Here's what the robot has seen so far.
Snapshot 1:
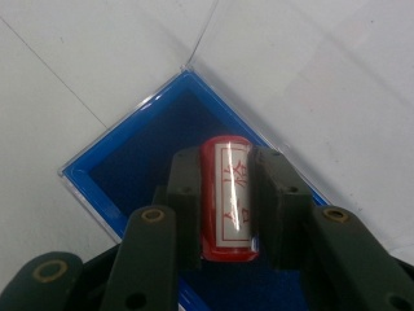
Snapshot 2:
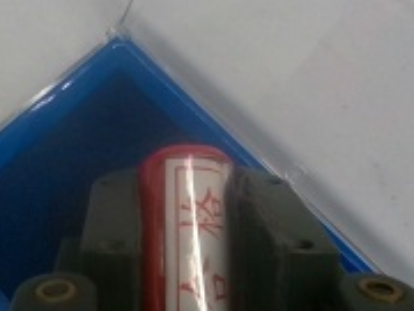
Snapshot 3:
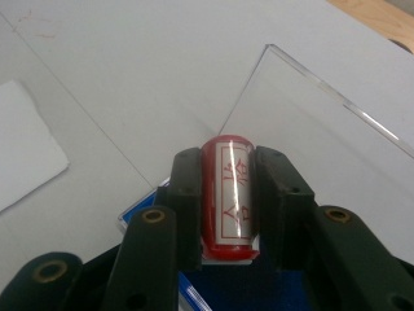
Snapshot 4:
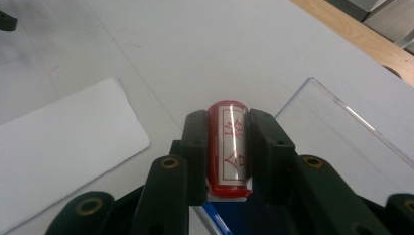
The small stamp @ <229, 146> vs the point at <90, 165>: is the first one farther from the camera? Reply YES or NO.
NO
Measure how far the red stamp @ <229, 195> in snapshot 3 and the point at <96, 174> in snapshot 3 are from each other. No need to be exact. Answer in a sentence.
It's about 151 mm.
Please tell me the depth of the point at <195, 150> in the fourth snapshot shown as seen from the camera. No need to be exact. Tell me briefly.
Approximately 73 mm.
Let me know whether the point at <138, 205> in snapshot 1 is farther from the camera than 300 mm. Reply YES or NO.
NO
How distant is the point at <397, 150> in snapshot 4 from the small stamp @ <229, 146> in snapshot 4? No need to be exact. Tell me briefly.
Straight line: 266 mm.
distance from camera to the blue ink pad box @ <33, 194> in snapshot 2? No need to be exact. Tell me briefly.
Approximately 130 mm.
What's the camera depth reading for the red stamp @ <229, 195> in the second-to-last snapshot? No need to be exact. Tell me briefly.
89 mm from the camera.
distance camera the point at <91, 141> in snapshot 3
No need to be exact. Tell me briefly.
Estimated at 223 mm.
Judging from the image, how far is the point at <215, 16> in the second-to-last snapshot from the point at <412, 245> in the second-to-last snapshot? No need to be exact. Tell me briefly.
Looks like 279 mm.
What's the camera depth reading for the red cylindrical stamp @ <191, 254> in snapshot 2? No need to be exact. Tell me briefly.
88 mm from the camera.
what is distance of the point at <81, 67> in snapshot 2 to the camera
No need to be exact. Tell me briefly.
Depth: 144 mm.
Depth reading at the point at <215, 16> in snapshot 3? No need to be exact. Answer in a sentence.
It's about 308 mm away.
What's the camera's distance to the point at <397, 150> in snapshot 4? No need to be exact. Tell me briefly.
Somewhere near 249 mm.
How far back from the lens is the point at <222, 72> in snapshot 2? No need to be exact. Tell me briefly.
Looks like 171 mm.
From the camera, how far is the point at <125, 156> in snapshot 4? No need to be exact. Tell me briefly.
Approximately 221 mm.
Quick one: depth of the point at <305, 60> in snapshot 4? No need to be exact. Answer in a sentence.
It's roughly 313 mm from the lens.
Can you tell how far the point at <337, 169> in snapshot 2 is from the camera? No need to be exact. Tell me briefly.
Close to 167 mm.
